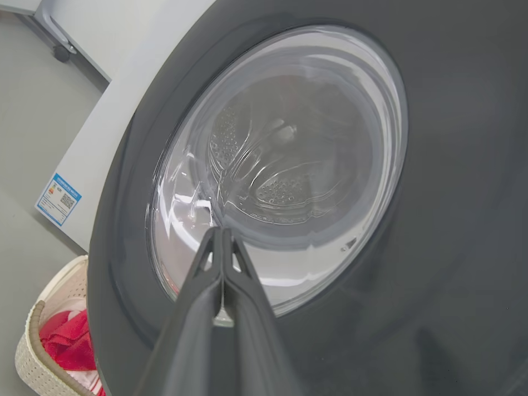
Q: For a 80 mm opening, is the blue label @ (58,199) narrow enough?
A: yes
Q: Please report the distance between the lens and the blue label @ (58,199). [millimetres] Digits only.
A: 517
